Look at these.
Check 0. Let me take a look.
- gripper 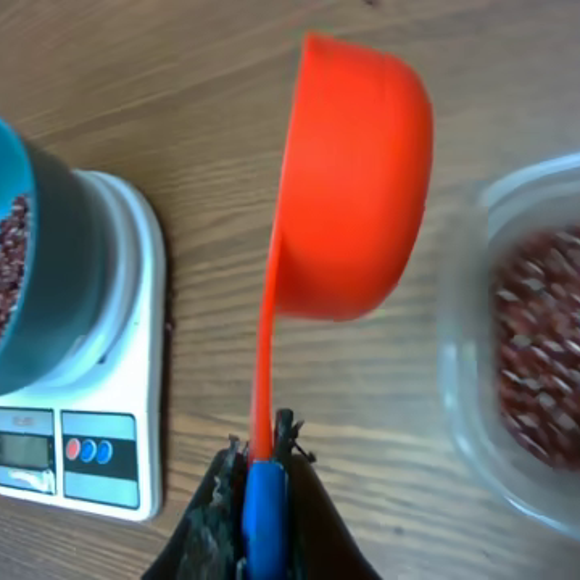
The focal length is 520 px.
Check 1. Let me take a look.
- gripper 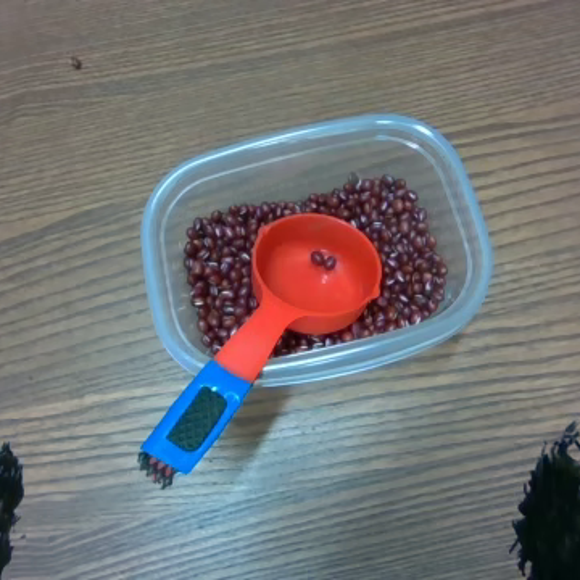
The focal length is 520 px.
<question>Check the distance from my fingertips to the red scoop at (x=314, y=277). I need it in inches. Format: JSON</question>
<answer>{"estimate_in": 8}</answer>
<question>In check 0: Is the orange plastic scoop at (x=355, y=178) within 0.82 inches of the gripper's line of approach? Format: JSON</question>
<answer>{"estimate": false}</answer>
